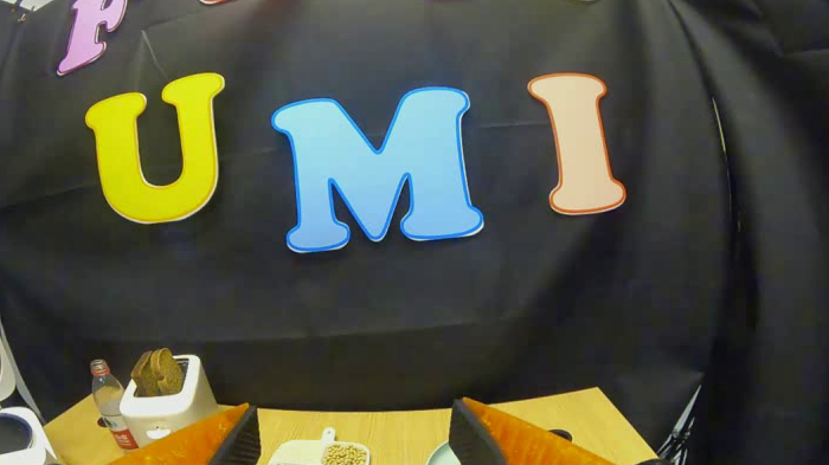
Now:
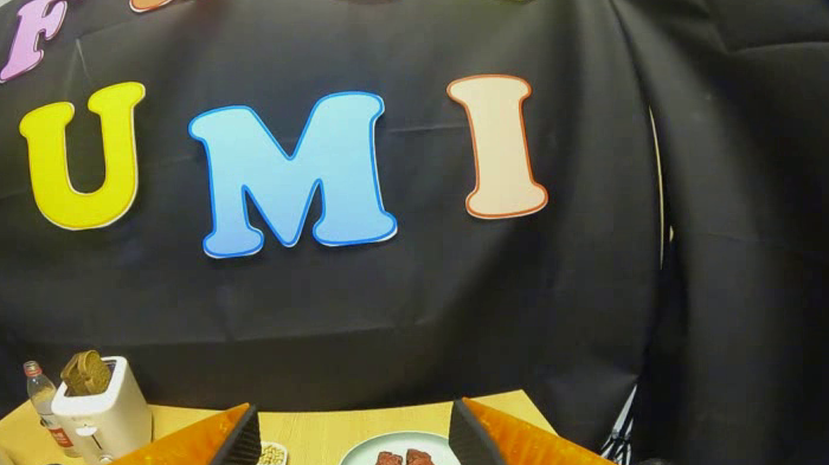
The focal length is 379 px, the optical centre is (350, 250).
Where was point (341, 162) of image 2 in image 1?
[429, 157]
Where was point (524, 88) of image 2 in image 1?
[599, 86]
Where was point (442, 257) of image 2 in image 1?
[526, 252]
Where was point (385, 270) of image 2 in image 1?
[471, 265]
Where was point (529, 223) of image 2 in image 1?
[609, 219]
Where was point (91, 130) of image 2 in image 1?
[166, 121]
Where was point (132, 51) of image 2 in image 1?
[204, 43]
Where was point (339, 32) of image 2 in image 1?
[417, 28]
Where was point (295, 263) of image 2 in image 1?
[381, 258]
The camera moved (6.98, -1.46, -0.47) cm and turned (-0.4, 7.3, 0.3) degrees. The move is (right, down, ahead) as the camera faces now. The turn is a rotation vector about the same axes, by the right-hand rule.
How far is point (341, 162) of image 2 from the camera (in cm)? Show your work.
In image 1: (429, 157)
Lens distortion: too large to triangulate
Depth by eye ≈ 62.4 cm
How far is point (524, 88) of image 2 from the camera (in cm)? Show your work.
In image 1: (599, 86)
Lens distortion: too large to triangulate
Depth by eye ≈ 59.5 cm
